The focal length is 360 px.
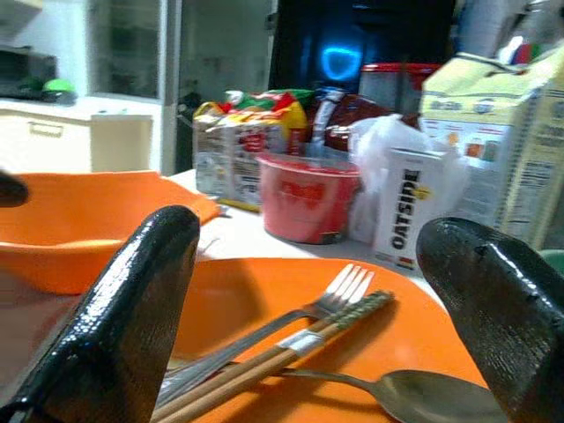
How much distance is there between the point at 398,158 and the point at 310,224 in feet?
0.377

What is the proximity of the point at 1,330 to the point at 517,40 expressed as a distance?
54.5 centimetres

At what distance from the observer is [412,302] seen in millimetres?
255

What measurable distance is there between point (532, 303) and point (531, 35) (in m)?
0.464

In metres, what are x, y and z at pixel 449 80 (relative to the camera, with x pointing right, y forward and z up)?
(0.201, 0.424, 0.154)

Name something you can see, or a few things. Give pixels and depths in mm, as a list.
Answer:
- spoon (422, 393): 173 mm
- fork (300, 314): 222 mm

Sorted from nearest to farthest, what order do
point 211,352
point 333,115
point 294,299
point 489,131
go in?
point 211,352, point 294,299, point 489,131, point 333,115

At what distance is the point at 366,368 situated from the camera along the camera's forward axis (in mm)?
195

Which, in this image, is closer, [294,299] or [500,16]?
[294,299]

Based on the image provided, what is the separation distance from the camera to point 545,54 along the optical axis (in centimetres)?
36.5

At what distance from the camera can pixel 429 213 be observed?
12.96 inches

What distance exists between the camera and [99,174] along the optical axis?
0.354 metres

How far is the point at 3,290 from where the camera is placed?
0.766ft

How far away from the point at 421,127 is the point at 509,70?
0.353 ft

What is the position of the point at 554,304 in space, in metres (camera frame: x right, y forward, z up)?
(0.047, 0.061, -0.016)

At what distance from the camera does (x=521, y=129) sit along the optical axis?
325mm

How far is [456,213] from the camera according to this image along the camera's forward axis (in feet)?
1.206
